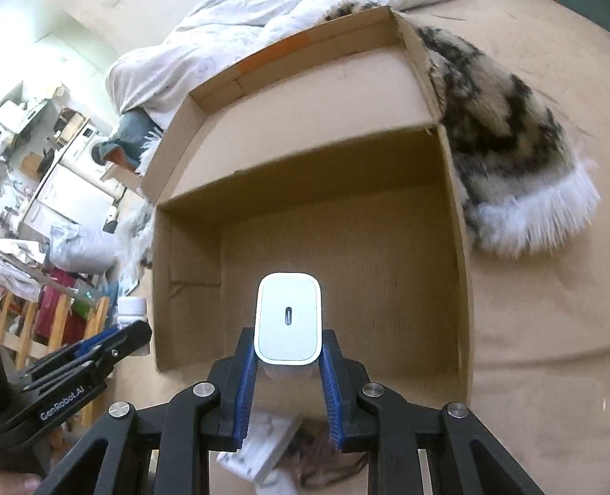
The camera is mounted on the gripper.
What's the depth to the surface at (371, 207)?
26.9 centimetres
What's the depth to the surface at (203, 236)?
33.0 centimetres
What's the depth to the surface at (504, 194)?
20.7 centimetres
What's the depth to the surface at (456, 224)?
15.5 centimetres
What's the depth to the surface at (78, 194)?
199.7 centimetres
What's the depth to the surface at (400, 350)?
23.0 centimetres
